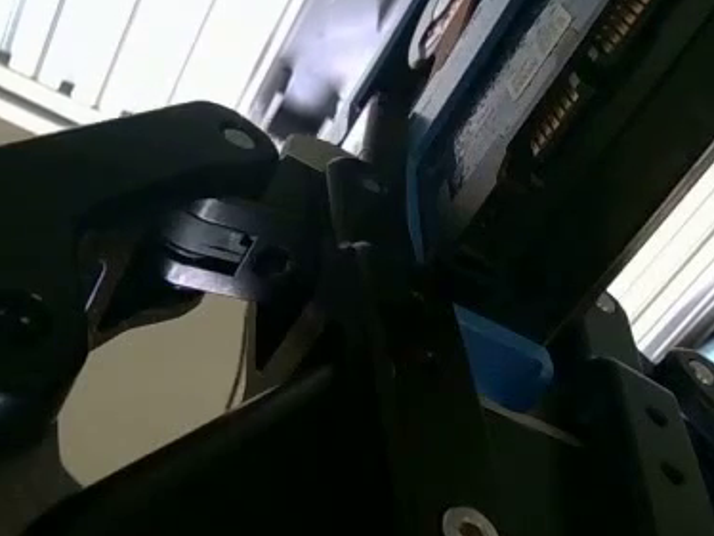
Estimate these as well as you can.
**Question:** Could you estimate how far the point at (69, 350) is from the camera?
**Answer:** 72 mm.

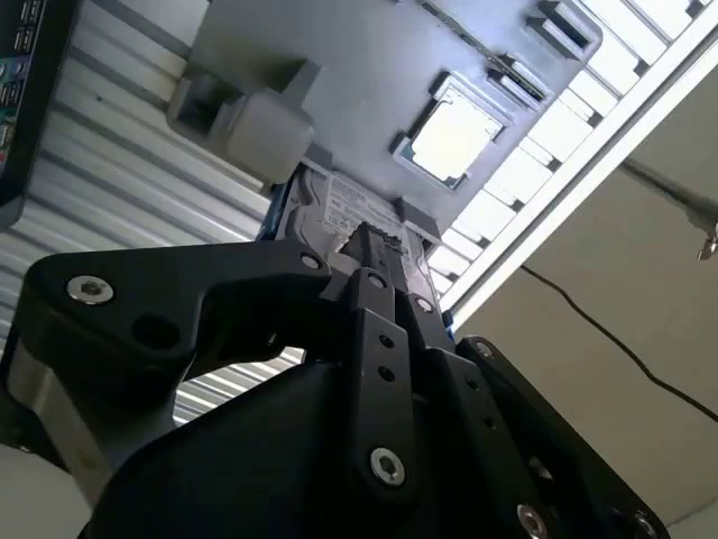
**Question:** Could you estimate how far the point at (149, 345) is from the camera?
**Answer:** 73 mm.

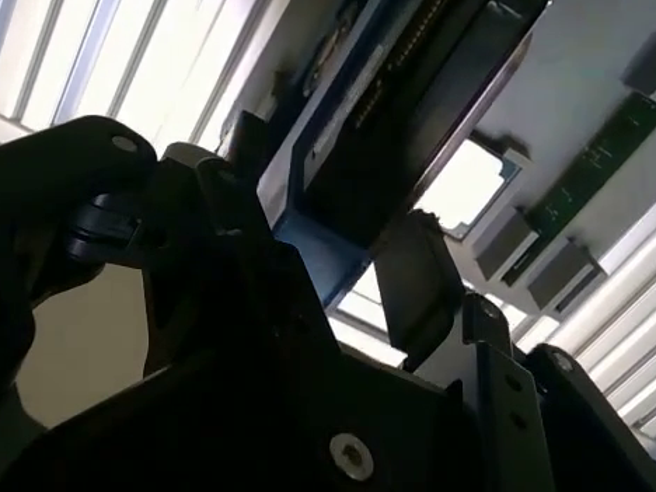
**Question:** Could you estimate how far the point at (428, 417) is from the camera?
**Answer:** 87 mm.

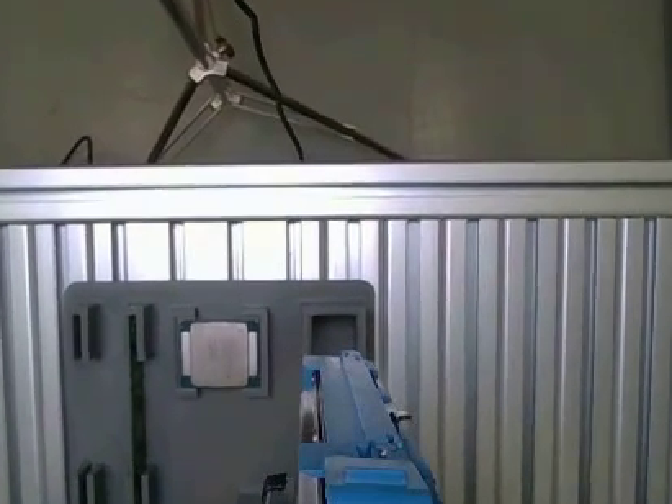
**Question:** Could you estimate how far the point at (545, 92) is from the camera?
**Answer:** 1293 mm.

